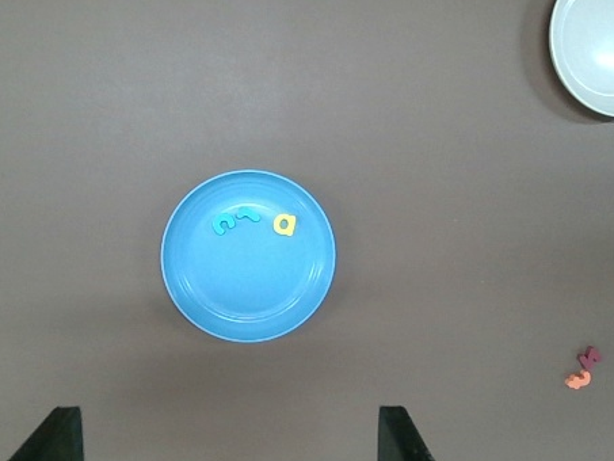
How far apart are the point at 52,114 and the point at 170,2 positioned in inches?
7.21

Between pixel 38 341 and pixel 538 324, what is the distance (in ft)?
2.01

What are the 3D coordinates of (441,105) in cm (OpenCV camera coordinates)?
(15.9, -15.0, 63.8)

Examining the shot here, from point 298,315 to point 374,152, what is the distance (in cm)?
21.2

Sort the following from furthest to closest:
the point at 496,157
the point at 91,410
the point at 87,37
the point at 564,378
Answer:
the point at 564,378, the point at 496,157, the point at 91,410, the point at 87,37

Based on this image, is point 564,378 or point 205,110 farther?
point 564,378

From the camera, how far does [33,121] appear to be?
561 mm

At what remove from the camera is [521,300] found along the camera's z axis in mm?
682

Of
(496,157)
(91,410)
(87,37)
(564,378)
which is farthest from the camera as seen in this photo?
(564,378)

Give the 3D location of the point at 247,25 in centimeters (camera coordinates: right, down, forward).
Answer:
(-6.9, -23.4, 59.1)

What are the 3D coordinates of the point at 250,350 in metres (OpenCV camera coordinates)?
(-0.069, 0.144, 0.630)

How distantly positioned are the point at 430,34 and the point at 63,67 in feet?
1.39

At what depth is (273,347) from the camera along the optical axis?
635mm

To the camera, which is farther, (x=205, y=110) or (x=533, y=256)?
(x=533, y=256)

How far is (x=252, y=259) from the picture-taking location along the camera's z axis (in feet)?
2.01

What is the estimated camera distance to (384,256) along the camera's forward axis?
0.65 m

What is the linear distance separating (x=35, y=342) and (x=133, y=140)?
0.26m

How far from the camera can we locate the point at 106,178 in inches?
22.90

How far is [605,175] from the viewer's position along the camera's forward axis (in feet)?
2.24

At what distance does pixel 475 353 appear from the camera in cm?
67.9

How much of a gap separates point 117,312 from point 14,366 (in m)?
0.14

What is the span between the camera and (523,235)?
674 millimetres

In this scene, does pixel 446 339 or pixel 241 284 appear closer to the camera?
pixel 241 284
